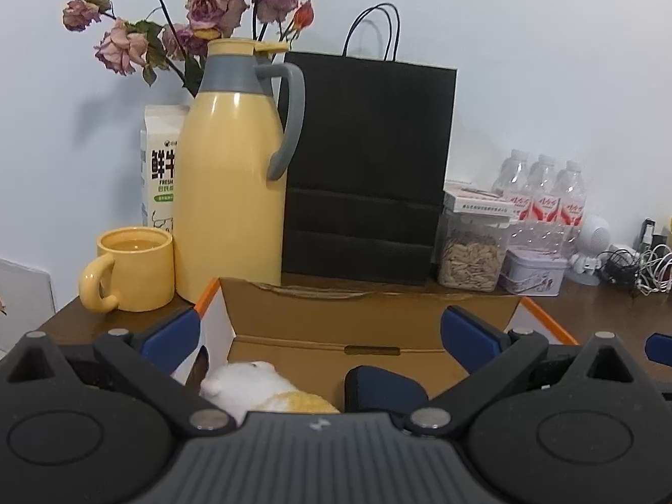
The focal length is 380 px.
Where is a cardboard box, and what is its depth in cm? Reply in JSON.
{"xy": [316, 335], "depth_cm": 37.4}
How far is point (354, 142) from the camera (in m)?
0.534
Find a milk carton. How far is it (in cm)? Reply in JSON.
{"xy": [161, 120], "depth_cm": 48.3}
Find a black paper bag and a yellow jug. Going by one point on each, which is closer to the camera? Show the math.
Black paper bag: at (369, 161), depth ≈ 53.7 cm
Yellow jug: at (234, 152), depth ≈ 39.5 cm
Compare the depths: 39.5 < 53.7
Closer to the camera: yellow jug
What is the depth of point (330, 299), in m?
0.363
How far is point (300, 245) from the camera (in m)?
0.564
